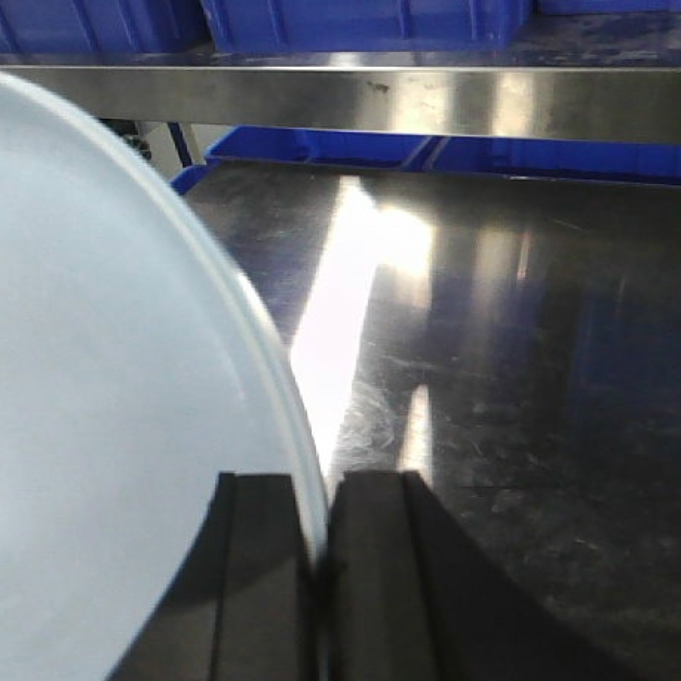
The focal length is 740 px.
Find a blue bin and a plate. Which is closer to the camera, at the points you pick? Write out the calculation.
Blue bin: at (251, 21), depth ≈ 79.7 cm
Plate: at (60, 355), depth ≈ 16.5 cm
Depths: 16.5 < 79.7
Closer: plate
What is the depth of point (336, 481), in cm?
41.6
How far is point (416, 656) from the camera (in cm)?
7.7
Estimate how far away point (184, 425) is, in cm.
15.1
